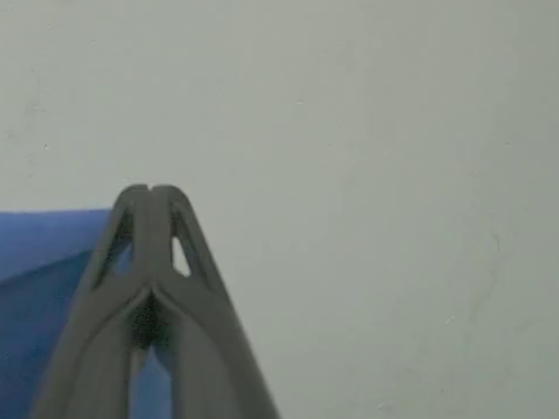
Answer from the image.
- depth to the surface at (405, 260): 30.6 cm.
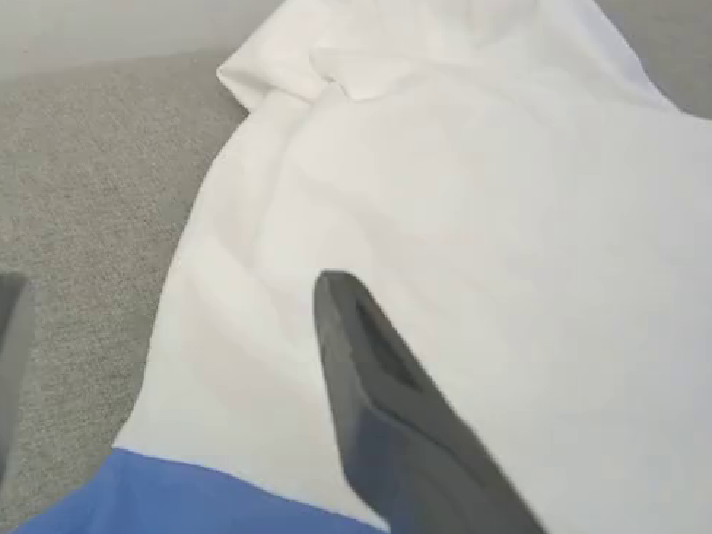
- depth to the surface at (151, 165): 28.2 cm.
